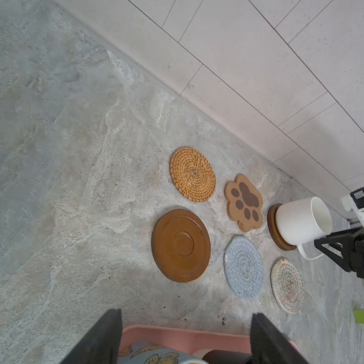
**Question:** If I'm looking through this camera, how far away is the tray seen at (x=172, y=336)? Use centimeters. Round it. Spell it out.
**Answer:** twenty-nine centimetres

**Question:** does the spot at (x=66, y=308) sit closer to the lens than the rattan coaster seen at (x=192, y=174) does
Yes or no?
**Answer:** yes

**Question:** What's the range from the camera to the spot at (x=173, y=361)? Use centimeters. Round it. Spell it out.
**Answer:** eighteen centimetres

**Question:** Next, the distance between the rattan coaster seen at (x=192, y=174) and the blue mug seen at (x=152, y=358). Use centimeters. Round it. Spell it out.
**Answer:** twenty-nine centimetres

